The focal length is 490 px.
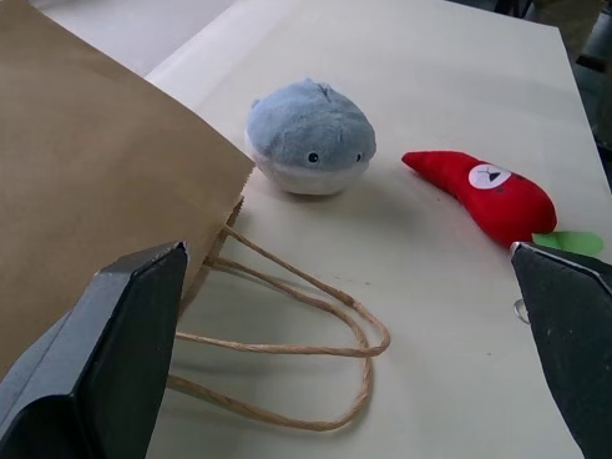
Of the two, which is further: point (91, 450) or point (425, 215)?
point (425, 215)

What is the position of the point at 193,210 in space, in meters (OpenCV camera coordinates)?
(-0.055, -0.009, 0.240)

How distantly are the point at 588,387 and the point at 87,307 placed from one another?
0.078 meters

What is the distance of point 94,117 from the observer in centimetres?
23.8

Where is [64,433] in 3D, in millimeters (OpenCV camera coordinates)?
(-31, 26, 61)

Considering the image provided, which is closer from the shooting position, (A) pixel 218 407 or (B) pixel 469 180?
(A) pixel 218 407

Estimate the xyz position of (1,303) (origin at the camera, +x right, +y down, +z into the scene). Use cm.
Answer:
(-10.4, 2.5, 16.4)

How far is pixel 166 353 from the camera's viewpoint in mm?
90

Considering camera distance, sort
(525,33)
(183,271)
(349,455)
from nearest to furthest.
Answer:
(183,271) → (349,455) → (525,33)

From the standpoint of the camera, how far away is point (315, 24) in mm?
538

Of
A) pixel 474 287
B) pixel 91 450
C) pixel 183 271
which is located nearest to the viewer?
pixel 91 450

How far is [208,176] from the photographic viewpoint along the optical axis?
258mm

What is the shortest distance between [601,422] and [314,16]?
55.5 cm

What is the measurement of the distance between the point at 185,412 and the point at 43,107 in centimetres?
15.3

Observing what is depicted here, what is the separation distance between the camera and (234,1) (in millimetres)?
553

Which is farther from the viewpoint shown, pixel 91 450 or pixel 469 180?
pixel 469 180

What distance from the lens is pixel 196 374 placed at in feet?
0.724

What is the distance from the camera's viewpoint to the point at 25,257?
17.9 cm

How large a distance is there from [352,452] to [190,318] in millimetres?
100

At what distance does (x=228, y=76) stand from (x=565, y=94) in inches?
13.30

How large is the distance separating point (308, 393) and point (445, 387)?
68 mm

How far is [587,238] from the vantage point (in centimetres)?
30.6

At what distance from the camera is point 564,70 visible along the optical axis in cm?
53.5
